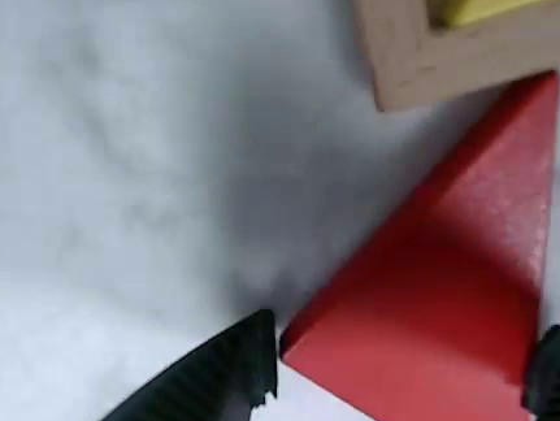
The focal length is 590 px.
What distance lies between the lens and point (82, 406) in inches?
5.36

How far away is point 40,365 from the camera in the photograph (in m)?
0.130

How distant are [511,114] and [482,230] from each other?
0.022 metres

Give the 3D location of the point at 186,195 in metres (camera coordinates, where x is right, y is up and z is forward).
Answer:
(-0.019, 0.003, 0.117)

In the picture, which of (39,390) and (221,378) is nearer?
(221,378)

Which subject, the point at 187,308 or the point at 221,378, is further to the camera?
the point at 187,308

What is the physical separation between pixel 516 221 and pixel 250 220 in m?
0.053

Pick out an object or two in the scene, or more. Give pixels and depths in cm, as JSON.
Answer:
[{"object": "red triangle", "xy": [447, 326], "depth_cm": 12.5}]

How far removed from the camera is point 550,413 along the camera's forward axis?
97 millimetres

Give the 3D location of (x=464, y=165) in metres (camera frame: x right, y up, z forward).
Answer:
(0.035, 0.009, 0.114)

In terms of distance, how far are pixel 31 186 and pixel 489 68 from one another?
0.086 m

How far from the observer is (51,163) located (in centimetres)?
11.2

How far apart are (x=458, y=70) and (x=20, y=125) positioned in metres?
0.078

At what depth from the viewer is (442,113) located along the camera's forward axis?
115mm

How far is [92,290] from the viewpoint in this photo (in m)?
0.124

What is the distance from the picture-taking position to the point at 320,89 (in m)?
0.111

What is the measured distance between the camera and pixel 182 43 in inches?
4.13
